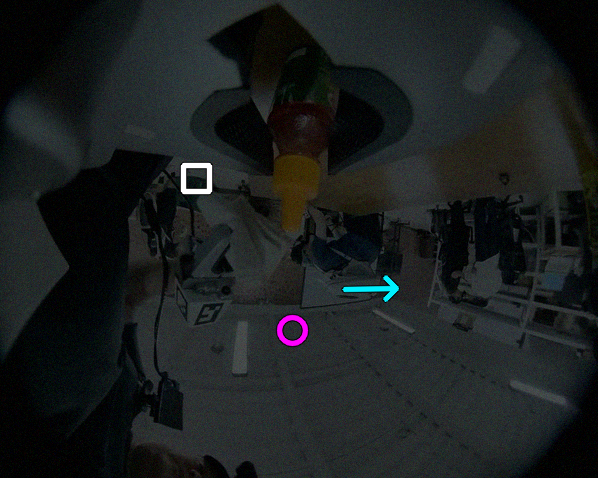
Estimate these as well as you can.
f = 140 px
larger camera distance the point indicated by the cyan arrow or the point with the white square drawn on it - The point indicated by the cyan arrow.
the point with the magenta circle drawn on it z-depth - 2.87 m.
